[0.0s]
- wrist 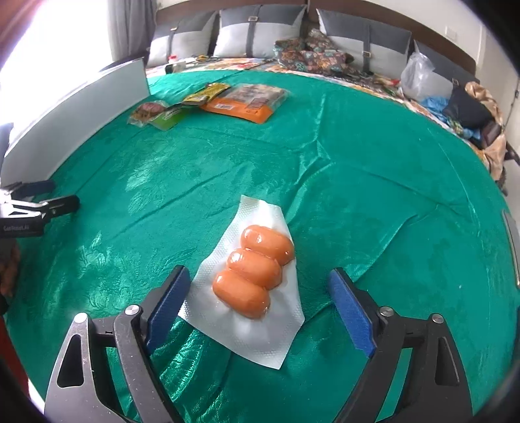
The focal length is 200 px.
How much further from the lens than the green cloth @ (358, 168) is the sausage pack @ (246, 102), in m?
0.071 m
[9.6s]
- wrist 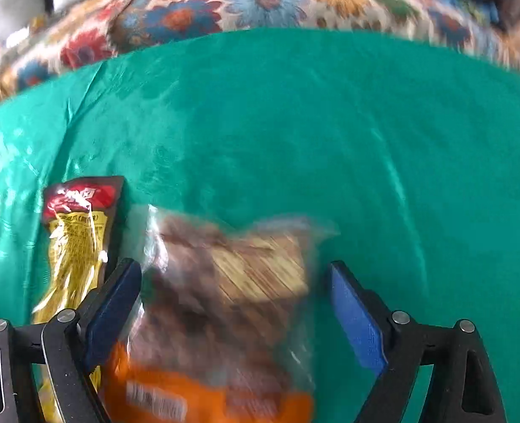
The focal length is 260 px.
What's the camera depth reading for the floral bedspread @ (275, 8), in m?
0.388 m
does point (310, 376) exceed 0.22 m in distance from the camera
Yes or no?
no
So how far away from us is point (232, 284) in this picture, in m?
0.102 m
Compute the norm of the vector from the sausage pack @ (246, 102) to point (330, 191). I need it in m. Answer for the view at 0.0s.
0.182 m
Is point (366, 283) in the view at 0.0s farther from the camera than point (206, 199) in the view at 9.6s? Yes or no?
no
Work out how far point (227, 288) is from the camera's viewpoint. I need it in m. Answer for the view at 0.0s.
0.102 m
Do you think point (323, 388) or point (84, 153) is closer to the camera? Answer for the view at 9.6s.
point (323, 388)
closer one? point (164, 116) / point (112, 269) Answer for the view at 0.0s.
point (112, 269)
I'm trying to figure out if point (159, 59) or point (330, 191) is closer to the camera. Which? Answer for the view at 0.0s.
point (330, 191)
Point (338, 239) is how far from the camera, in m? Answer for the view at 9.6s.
0.132 m
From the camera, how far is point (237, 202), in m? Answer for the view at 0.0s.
0.152 m
